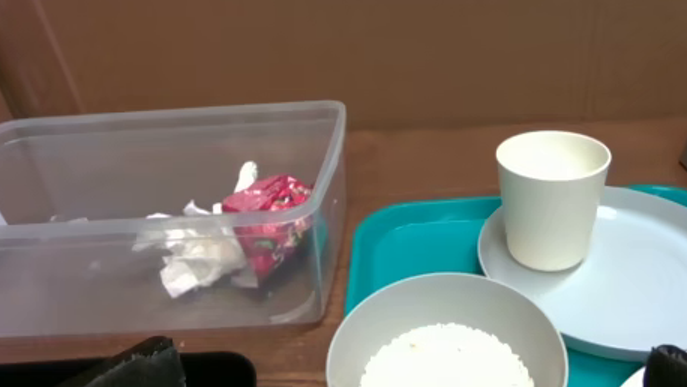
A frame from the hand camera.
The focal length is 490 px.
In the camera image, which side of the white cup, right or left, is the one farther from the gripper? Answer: right
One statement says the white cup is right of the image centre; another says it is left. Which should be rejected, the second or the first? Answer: the second
